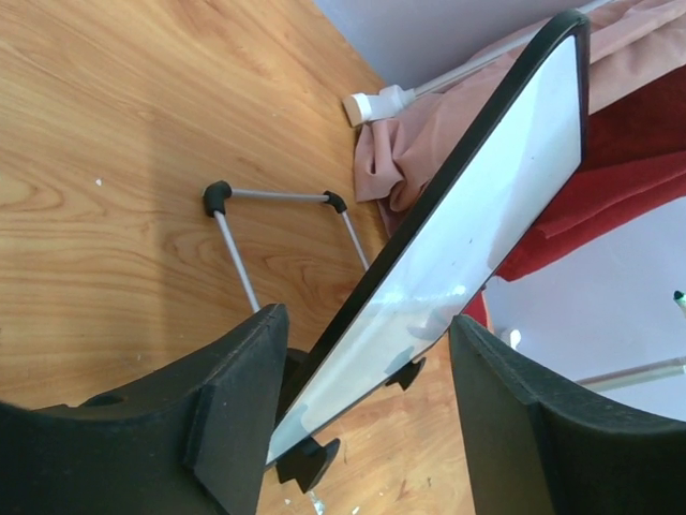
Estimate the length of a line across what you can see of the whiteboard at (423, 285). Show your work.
Real size ≈ 20.8 cm
Endpoints: (322, 427), (585, 59)
Size in the image = √((585 - 322)² + (427 - 59)²) = 452 px
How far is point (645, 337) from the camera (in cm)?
79.3
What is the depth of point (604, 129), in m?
0.484
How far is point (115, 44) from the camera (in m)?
0.234
